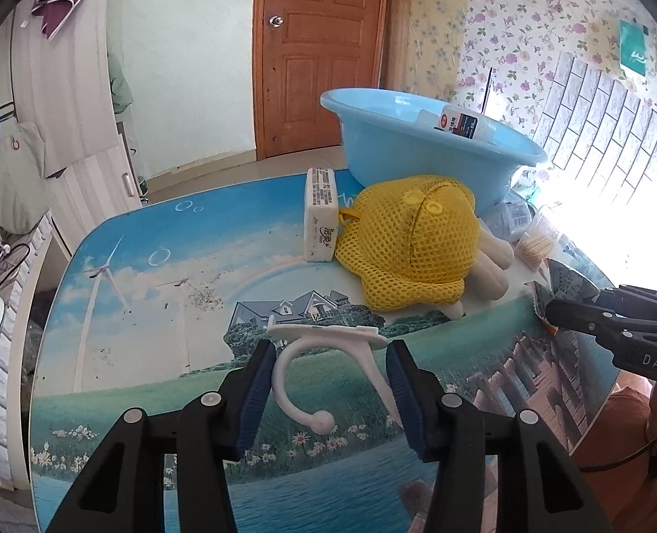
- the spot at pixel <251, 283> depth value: 7.2 in.
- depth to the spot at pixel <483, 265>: 6.2 in.
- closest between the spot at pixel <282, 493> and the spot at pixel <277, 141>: The spot at pixel <282, 493>.
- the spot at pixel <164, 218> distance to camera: 9.4 in.
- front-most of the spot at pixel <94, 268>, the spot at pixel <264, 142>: The spot at pixel <94, 268>.
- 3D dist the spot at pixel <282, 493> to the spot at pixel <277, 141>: 69.5 in.
